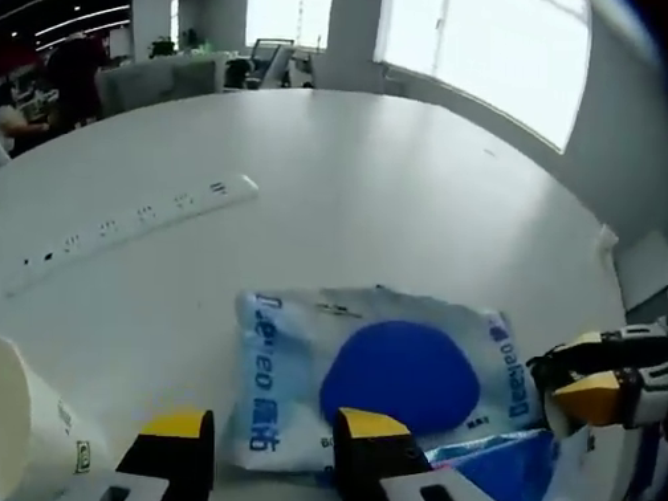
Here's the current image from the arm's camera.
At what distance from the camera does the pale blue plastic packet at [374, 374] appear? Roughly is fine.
15 cm
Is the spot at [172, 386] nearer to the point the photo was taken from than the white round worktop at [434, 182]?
yes
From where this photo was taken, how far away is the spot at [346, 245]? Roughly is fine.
26 cm
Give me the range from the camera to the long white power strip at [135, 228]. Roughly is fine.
24 cm
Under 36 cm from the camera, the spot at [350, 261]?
yes
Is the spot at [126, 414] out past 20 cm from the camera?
no
